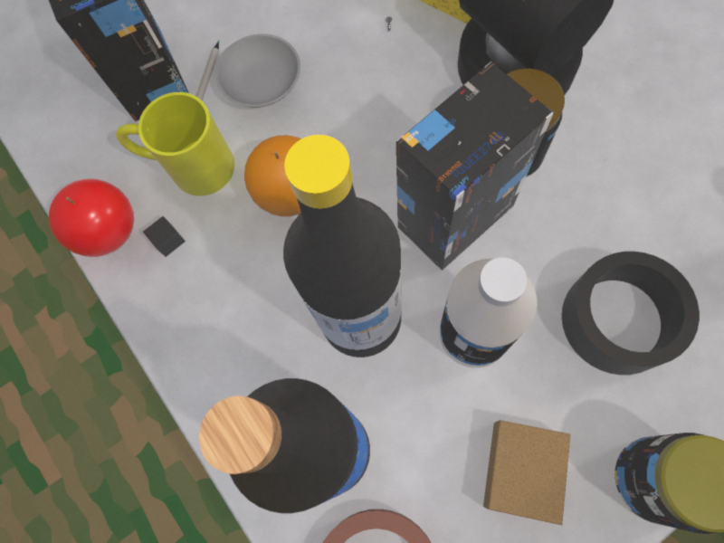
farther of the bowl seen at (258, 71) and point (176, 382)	The bowl seen at (258, 71)
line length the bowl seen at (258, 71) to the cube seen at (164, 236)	0.21 m
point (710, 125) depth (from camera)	0.60 m
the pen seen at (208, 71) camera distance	0.65 m
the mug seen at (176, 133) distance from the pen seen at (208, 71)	0.09 m
